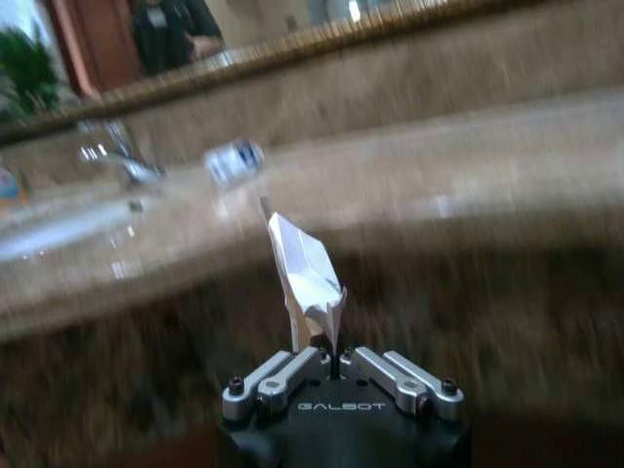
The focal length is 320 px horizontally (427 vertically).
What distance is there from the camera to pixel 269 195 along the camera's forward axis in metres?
0.458

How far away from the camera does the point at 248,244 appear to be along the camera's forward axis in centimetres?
35.5

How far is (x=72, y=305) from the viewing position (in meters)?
0.333

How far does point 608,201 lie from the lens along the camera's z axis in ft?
0.821
